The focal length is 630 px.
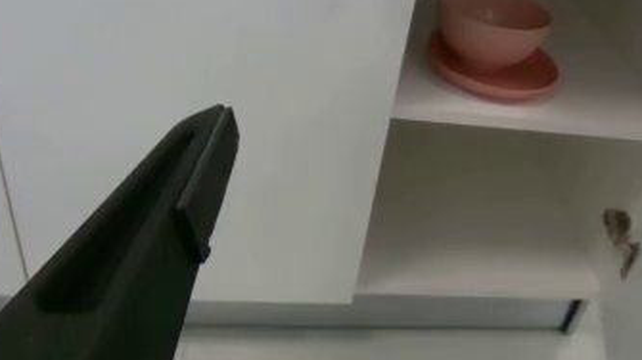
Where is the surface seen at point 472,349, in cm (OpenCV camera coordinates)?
(21.9, 24.3, 88.7)

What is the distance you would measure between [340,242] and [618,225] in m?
0.381

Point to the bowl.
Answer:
[495, 16]

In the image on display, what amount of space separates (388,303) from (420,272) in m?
0.070

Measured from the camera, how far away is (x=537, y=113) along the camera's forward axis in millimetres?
683

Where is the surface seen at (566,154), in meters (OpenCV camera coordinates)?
(0.382, -0.040, 0.930)

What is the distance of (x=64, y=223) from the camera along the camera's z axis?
72.0 centimetres

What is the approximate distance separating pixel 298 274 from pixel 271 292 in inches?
1.67

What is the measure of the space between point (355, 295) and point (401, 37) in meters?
0.402

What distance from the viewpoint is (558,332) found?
0.916 meters

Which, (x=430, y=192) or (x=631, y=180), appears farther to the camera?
(x=430, y=192)

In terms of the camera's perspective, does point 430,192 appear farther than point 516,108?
Yes

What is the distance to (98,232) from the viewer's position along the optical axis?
0.328 feet

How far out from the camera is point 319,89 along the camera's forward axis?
627 millimetres

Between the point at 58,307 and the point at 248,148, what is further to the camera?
the point at 248,148

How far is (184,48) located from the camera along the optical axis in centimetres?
60.1

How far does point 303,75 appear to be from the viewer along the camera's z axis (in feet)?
2.026

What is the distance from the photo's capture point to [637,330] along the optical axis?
30.37 inches
